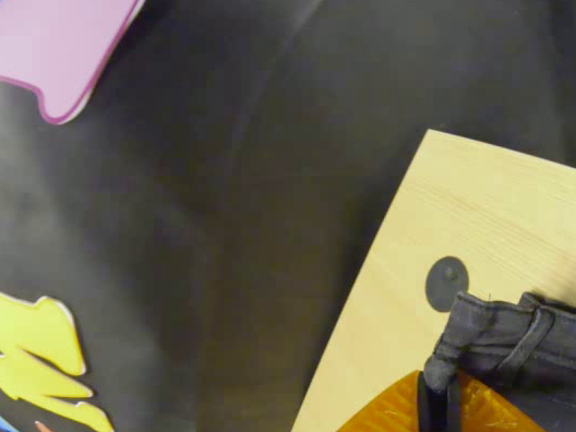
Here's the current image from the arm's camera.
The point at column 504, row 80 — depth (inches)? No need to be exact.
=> 13in
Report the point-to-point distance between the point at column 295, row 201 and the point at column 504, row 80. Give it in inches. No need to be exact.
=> 12in
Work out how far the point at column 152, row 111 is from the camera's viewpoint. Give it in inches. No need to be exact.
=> 12in
